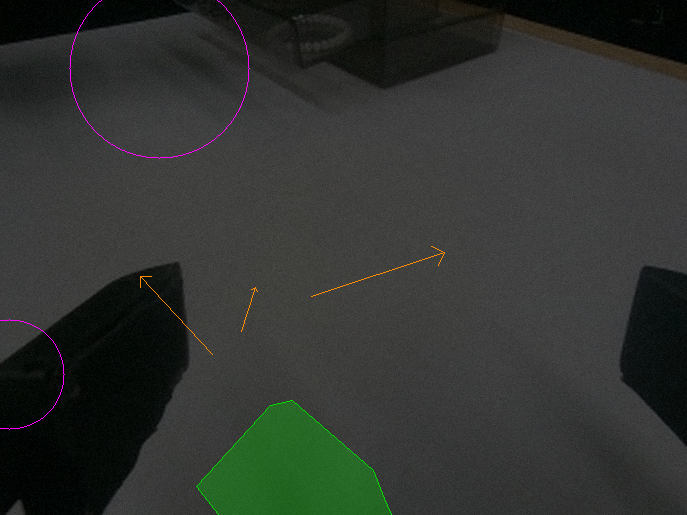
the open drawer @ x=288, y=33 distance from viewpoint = 12 inches
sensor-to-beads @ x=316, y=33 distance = 12 inches
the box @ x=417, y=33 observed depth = 13 inches
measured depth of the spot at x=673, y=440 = 6 inches
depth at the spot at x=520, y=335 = 7 inches
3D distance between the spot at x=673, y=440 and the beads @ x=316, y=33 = 11 inches
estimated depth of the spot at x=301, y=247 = 9 inches
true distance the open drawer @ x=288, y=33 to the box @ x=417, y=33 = 4 inches
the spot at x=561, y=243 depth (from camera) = 9 inches
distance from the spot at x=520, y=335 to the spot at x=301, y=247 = 4 inches
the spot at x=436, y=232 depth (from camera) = 9 inches
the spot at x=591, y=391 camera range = 6 inches
